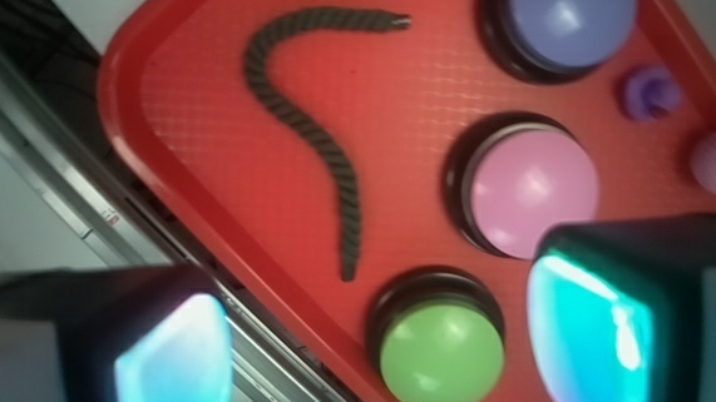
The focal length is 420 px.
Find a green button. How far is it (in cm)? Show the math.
Location: (442, 360)
Opposite edges: (380, 357), (503, 357)
Apparent size = 503 - 380 = 123 px
Real size ≈ 6.9 cm
Distance = focal length · real size / apparent size = 420 · 6.9 / 123 = 23.6 cm
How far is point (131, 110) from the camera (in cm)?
22.4
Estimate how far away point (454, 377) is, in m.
0.22
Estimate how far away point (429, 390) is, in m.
0.23
